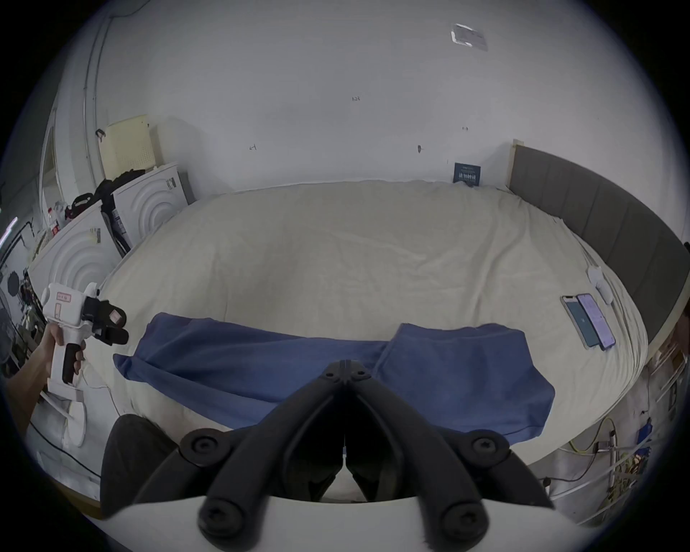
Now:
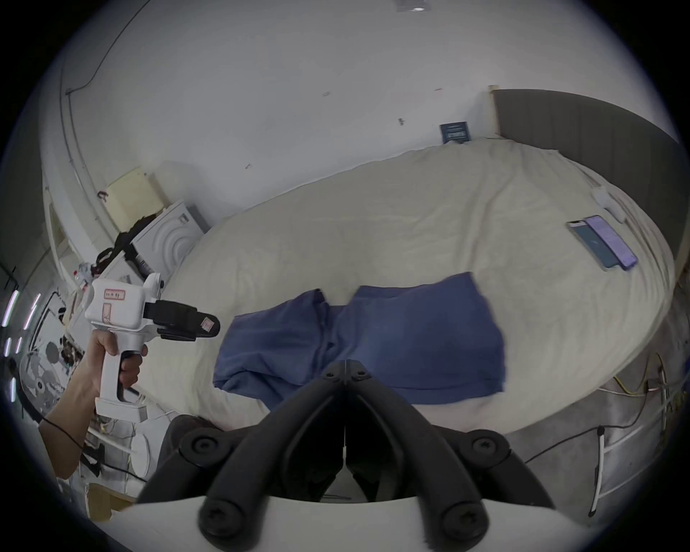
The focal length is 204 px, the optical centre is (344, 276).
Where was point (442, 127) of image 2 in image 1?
[456, 166]
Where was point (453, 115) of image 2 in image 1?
[471, 157]
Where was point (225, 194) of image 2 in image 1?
[220, 169]
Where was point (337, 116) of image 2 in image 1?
[358, 125]
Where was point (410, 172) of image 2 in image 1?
[419, 204]
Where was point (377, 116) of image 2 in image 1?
[397, 137]
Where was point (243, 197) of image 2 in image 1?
[238, 178]
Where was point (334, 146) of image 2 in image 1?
[345, 153]
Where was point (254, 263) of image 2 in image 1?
[235, 257]
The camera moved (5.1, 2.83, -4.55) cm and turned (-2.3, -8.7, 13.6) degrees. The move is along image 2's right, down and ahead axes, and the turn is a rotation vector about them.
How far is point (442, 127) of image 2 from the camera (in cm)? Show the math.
In image 1: (456, 166)
Lens distortion: too large to triangulate
Depth by eye: about 88.5 cm
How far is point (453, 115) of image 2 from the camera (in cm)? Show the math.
In image 1: (471, 157)
Lens distortion: too large to triangulate
Depth by eye: about 82.1 cm
